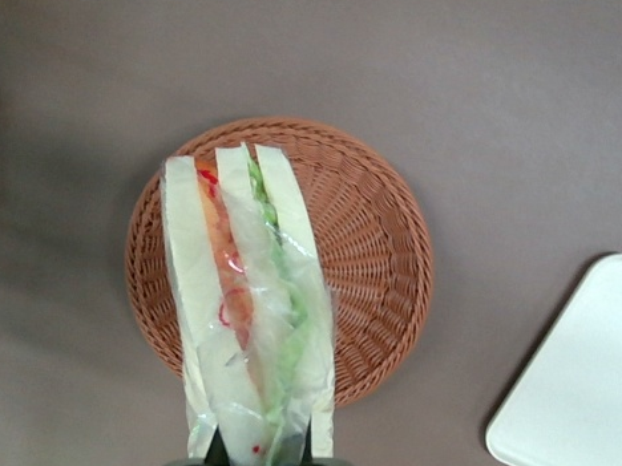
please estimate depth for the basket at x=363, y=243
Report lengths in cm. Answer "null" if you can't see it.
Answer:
Approximately 52 cm
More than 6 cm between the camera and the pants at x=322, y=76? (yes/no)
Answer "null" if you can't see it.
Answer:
null
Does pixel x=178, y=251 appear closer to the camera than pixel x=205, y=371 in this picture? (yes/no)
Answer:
No
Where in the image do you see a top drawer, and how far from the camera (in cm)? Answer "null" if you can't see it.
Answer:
null
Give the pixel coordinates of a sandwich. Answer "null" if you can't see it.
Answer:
x=249, y=303
